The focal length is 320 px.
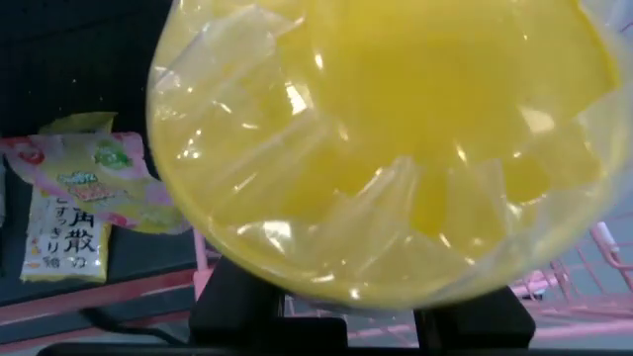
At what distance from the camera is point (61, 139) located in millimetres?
337

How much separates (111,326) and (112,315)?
2.8 centimetres

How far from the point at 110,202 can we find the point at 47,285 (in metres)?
0.219

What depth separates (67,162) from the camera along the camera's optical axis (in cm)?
34.9

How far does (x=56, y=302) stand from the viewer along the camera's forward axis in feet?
1.631

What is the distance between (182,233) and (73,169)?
0.576 feet

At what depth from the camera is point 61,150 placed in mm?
342

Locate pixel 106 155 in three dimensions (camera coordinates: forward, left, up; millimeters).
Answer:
(334, 214, 23)

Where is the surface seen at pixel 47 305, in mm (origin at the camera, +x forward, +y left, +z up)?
(499, 408, -193)

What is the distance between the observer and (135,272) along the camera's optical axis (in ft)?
1.580

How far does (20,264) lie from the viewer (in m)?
0.505

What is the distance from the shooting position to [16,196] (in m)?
0.540

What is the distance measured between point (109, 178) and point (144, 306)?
655 millimetres

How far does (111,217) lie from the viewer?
0.429 meters

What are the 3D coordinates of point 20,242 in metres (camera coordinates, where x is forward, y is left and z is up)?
(0.516, 0.464, -0.101)

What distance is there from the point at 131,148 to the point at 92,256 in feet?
0.833

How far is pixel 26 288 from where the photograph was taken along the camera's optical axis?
0.495 metres

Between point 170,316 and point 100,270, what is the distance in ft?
1.516
